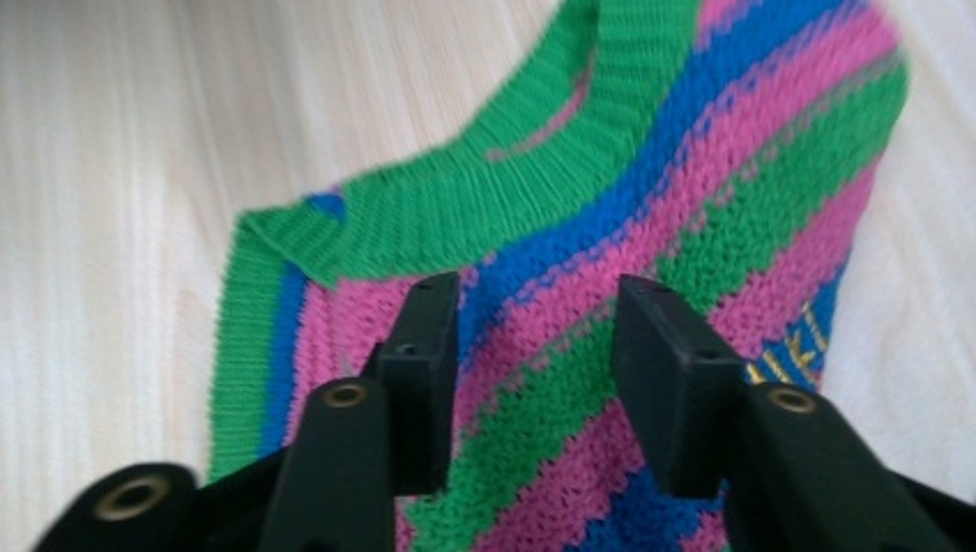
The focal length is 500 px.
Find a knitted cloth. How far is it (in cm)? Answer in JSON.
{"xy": [666, 155], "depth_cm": 12.5}
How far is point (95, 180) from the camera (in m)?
0.166
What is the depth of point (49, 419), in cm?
14.7
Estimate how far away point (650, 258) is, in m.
0.105
